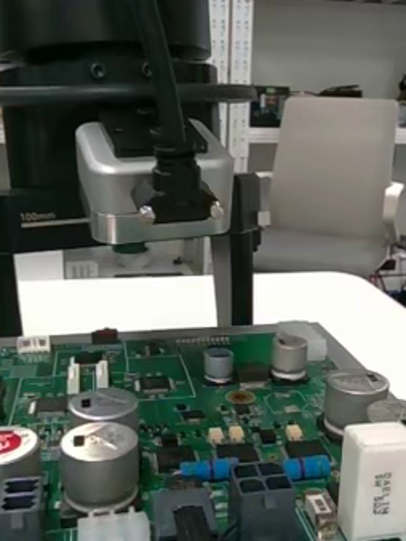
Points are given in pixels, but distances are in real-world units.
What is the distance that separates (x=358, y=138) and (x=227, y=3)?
0.815 m

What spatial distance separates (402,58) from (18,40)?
313.4cm

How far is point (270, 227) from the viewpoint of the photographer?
2.362 meters

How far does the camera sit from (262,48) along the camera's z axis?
289.4 cm

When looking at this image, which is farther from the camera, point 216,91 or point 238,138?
point 238,138

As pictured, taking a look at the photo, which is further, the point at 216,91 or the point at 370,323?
the point at 370,323

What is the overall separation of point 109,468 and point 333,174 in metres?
2.148

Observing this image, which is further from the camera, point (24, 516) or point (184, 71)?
point (184, 71)

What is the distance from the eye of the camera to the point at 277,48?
114.54 inches

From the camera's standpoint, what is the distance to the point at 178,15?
0.810ft

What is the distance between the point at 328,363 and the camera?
23.2cm

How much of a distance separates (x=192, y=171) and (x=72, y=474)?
0.080 meters

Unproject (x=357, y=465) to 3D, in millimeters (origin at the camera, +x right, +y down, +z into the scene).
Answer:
(33, 42, 132)

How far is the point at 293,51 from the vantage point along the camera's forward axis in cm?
293.1

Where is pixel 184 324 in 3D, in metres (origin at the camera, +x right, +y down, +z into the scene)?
(-0.020, 0.060, 0.685)

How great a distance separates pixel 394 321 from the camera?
72.5cm

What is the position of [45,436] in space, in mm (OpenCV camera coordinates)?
(-47, 50, 185)

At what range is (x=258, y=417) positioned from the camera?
19.4cm

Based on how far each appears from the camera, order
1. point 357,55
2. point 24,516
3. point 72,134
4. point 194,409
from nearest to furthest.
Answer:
1. point 24,516
2. point 194,409
3. point 72,134
4. point 357,55

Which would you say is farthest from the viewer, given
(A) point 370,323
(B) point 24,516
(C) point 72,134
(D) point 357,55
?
(D) point 357,55

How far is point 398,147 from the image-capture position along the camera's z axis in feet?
9.803

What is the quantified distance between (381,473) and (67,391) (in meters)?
0.117

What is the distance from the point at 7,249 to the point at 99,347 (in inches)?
2.02
